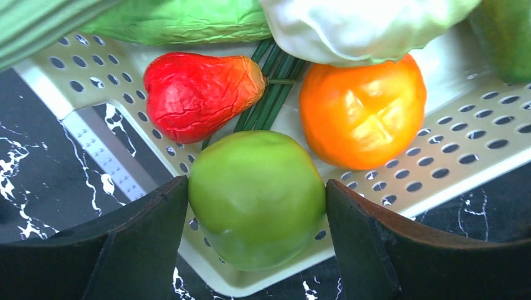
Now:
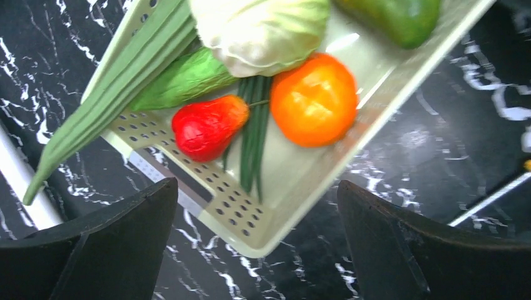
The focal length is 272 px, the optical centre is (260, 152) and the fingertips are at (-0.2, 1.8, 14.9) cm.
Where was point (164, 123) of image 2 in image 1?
[131, 62]
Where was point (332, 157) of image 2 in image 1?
[356, 185]
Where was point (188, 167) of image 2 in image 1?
[156, 145]
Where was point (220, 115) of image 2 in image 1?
[225, 86]
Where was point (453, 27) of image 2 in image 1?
out of view
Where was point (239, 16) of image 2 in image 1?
out of view
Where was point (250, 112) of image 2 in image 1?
[265, 91]
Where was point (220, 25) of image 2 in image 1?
out of view
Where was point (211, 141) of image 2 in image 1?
[202, 122]
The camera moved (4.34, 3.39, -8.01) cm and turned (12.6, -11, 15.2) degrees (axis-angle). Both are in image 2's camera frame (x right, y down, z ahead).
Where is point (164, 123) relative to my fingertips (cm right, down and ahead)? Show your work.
In image 1: (131, 62)
Lens distortion: small
With the camera's turn undone = (131, 62) rotated by (-12.6, 11, -15.2) degrees = (184, 154)
Parallax in y = 154 - 123 = 31 px
Pixels from centre = 154 - 152 = 2 px
Depth = (focal length × move down - pixels from centre × move ahead) / parallax = (272 × 3.39 - 2 × (-8.01)) / 31 = (922.08 - (-16.02)) / 31 = 938.1 / 31 = 30.3 cm
Right of the camera = (x - centre x) × depth / focal length = (164 - 260) × 30.3 / 272 = -10.7 cm
Down from the camera = (y - centre y) × depth / focal length = (123 - 152) × 30.3 / 272 = -3.2 cm
Offset = (right, down, depth) - fingertips = (-10.7, -3.2, 30.3) - (-0.2, 1.8, 14.9) = (-10.5, -5.0, 15.4) cm
Between the fingers? no
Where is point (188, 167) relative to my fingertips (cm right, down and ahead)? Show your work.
In image 1: (156, 145)
Lens distortion: small
With the camera's turn undone = (156, 145) rotated by (-12.6, 11, -15.2) degrees = (220, 224)
Parallax in y = 224 - 167 = 57 px
Pixels from centre = 224 - 152 = 72 px
Depth = (focal length × move down - pixels from centre × move ahead) / parallax = (272 × 3.39 - 72 × (-8.01)) / 57 = (922.08 - (-576.72)) / 57 = 1498.8 / 57 = 26.3 cm
Right of the camera = (x - centre x) × depth / focal length = (188 - 260) × 26.3 / 272 = -7.0 cm
Down from the camera = (y - centre y) × depth / focal length = (167 - 152) × 26.3 / 272 = 1.5 cm
Offset = (right, down, depth) - fingertips = (-7.0, 1.5, 26.3) - (-0.2, 1.8, 14.9) = (-6.8, -0.3, 11.4) cm
Between the fingers? no
